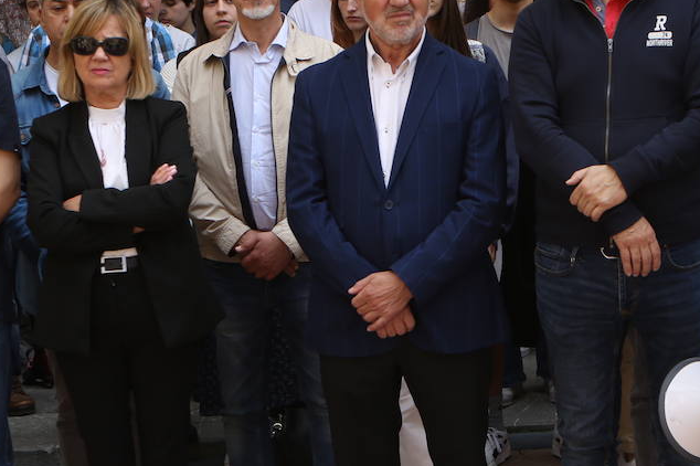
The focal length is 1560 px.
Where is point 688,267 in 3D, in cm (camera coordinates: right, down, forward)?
(96, 10, 439)

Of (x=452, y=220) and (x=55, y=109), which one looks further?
(x=55, y=109)

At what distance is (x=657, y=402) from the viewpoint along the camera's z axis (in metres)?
4.19

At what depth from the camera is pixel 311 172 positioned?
4.61m

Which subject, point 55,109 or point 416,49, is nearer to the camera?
point 416,49

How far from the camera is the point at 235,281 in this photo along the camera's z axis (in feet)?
17.9

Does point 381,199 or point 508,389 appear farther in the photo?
point 508,389

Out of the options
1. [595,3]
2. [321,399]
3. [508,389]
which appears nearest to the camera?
[595,3]

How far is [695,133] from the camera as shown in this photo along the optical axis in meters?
4.27

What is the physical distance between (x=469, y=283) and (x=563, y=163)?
466 millimetres

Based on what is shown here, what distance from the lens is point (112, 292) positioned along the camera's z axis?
4704mm

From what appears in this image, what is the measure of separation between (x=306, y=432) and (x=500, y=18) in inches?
75.2

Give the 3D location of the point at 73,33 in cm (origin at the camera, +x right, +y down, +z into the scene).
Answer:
(-83, -60, 480)

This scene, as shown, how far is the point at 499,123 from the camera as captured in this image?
458cm

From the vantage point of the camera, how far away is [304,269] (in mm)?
5371

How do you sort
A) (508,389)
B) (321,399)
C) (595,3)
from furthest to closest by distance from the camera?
(508,389) > (321,399) > (595,3)

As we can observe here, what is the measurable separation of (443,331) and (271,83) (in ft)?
4.43

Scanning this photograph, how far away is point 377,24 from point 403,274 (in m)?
0.75

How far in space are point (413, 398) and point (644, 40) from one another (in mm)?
1267

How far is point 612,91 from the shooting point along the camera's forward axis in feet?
14.3

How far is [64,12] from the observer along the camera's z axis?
5.86m

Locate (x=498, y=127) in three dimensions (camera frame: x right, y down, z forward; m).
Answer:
(0.44, -0.31, 4.58)

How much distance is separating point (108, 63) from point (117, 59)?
0.10ft
